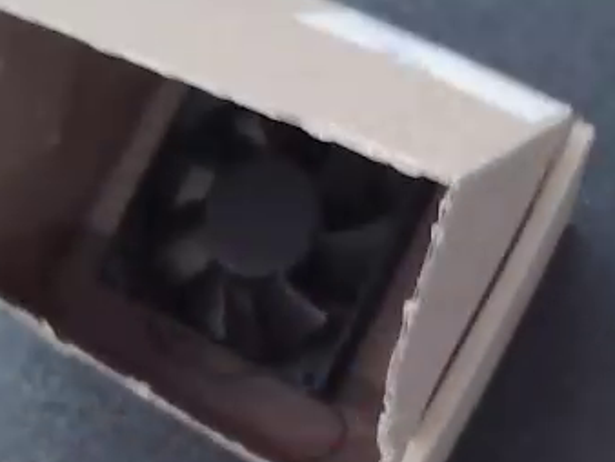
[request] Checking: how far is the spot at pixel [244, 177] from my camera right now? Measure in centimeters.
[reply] 34.2 centimeters
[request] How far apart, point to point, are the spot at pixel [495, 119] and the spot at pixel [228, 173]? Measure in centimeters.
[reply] 13.3 centimeters
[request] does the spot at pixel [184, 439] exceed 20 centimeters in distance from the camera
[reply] yes
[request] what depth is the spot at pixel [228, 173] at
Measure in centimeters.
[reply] 34.6 centimeters
